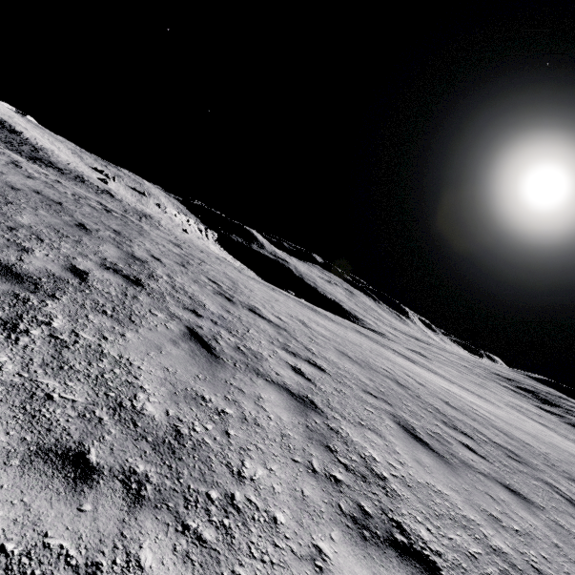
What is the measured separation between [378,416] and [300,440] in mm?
2611

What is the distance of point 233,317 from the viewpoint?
7.07m

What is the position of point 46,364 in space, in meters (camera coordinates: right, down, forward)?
(-2.08, 0.67, 2.62)

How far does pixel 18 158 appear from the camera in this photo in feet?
52.7

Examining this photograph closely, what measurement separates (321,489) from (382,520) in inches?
25.3

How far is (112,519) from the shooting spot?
1.70 meters

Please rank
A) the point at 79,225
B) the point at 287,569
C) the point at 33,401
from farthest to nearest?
the point at 79,225
the point at 33,401
the point at 287,569

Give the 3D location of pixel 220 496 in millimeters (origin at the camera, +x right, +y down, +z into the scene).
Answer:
(-487, 1529, 2206)

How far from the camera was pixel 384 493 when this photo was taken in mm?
3252

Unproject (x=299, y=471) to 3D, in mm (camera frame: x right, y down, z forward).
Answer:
(119, 1775, 2908)

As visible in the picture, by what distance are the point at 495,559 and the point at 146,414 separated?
3.79m

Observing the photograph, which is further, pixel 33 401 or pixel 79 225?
pixel 79 225

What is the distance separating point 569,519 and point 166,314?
7790 mm

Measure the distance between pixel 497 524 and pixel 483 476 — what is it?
1593mm

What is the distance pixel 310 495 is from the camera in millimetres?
2667

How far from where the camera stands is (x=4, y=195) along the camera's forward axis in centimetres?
716

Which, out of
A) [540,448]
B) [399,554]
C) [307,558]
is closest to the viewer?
[307,558]

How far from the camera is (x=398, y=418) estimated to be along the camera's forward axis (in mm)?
5954

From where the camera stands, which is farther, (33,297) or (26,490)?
(33,297)

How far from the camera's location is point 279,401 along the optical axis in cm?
409

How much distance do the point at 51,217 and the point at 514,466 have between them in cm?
1213

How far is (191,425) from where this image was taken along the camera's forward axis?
2777 millimetres

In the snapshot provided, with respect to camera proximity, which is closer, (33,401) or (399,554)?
(33,401)
